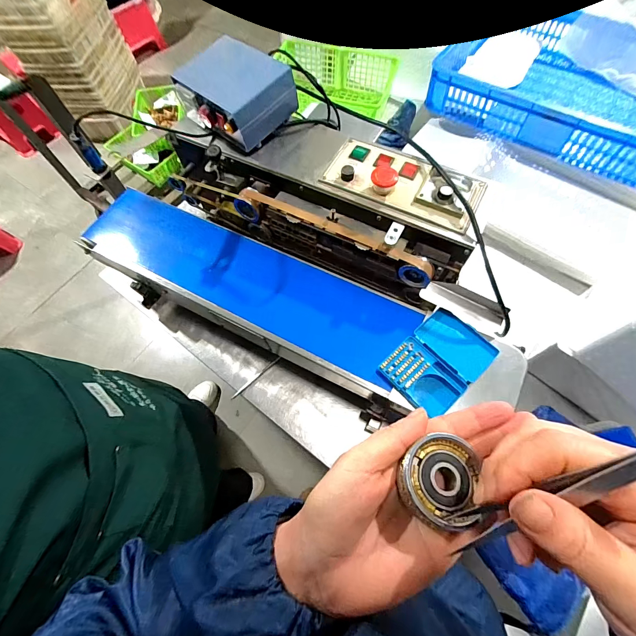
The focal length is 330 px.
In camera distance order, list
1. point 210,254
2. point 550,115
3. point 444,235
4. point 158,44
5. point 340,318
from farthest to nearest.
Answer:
point 158,44, point 550,115, point 210,254, point 340,318, point 444,235

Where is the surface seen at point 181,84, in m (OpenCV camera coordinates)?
(-0.206, -0.352, 0.495)

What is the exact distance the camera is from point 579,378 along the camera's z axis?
0.55m

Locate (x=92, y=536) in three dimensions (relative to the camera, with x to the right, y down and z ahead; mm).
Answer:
(-241, 233, 350)

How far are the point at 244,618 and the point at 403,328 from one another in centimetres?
39.4

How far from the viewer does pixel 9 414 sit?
0.969ft

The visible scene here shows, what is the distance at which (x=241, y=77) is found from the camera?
0.49 metres

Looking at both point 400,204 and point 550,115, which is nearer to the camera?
point 400,204

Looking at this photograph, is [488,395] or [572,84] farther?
[572,84]

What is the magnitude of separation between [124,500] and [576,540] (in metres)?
0.45

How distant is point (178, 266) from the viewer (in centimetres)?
56.8

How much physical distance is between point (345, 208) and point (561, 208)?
0.78 m

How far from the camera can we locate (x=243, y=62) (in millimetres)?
497

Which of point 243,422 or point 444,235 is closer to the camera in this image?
point 444,235

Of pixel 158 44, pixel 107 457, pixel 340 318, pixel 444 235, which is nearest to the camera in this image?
pixel 107 457

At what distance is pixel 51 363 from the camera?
39.7 cm

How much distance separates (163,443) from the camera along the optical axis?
0.48 metres

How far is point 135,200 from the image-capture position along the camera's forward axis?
63.1cm

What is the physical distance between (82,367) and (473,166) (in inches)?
33.89

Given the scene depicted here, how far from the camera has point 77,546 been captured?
33.2cm

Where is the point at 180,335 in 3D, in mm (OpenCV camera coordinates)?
(-284, 35, 679)

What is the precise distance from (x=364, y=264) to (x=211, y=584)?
428mm

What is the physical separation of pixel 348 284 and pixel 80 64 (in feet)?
5.54
